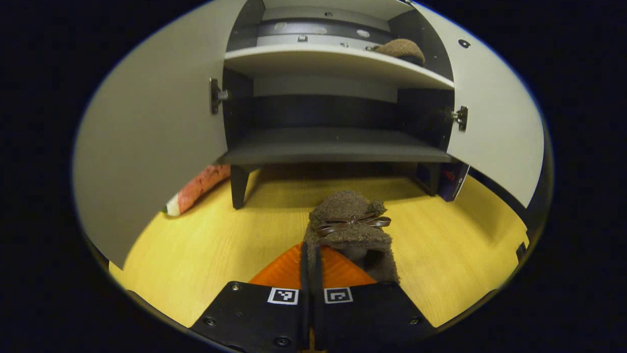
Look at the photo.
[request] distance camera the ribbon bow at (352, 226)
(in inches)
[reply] About 5.3 inches from the camera.
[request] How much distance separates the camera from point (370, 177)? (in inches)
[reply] It's about 16.1 inches away.
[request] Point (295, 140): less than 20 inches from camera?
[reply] Yes.
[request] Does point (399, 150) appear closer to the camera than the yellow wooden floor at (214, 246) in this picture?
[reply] No.
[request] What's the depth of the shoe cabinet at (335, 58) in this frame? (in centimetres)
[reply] It's roughly 20.5 centimetres from the lens.
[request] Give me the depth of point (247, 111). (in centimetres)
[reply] I'd estimate 34.3 centimetres.
